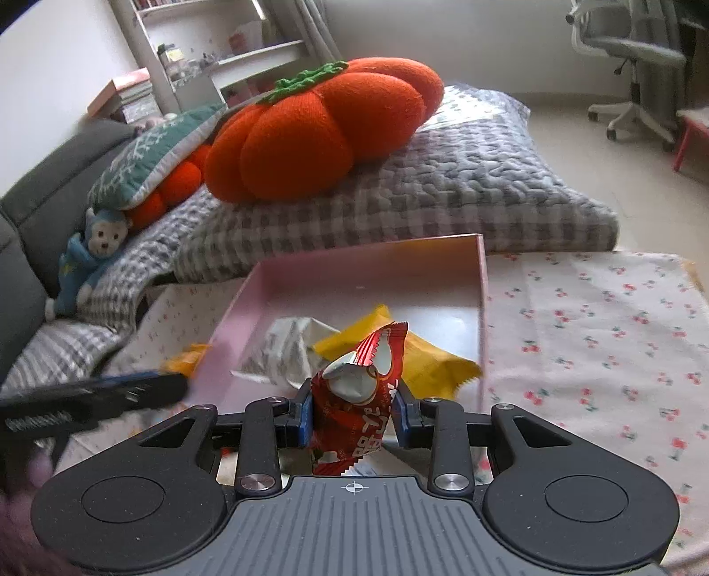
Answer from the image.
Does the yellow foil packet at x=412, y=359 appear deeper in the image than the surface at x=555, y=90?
no
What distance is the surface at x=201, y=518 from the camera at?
~43 mm
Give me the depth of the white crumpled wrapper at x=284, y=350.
~268 mm
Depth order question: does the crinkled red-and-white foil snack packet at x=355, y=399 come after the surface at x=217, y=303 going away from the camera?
no
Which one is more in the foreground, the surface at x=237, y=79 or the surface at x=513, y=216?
the surface at x=513, y=216
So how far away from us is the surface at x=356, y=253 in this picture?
~338 mm
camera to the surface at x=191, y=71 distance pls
~1191 mm
